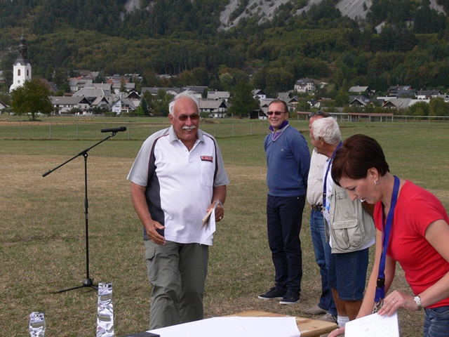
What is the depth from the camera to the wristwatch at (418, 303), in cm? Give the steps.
Edge pixels: (415, 295), (421, 309)
True size across the line of sight ≈ 5.2 cm
Size in pixels = sqrt((421 - 415)^2 + (309 - 295)^2) = 15 px
Focal length ≈ 950 px
Depth = focal length * true size / size in pixels = 950 * 5.2 / 15 = 329.3 cm
